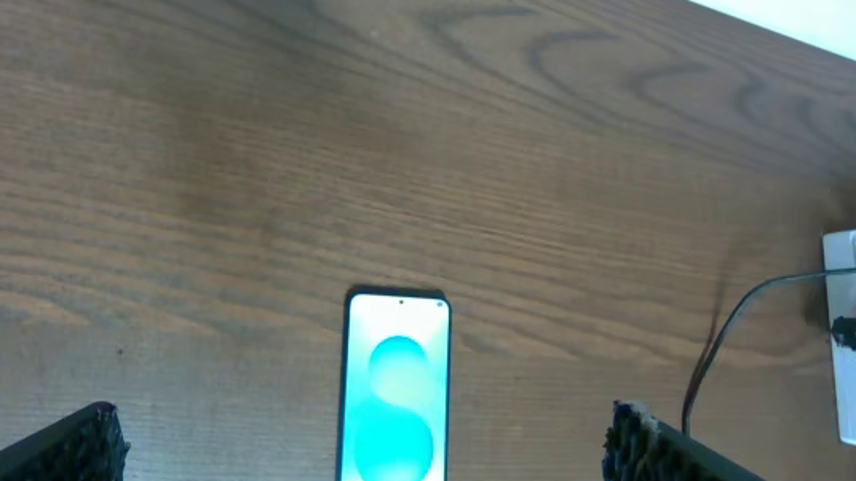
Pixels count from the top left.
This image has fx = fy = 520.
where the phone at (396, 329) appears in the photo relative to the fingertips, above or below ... Above.
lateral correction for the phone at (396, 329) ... Right.
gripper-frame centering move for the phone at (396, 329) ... Right by 1.5 centimeters; down by 12.6 centimeters.
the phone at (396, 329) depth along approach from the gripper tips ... 22.1 centimeters.
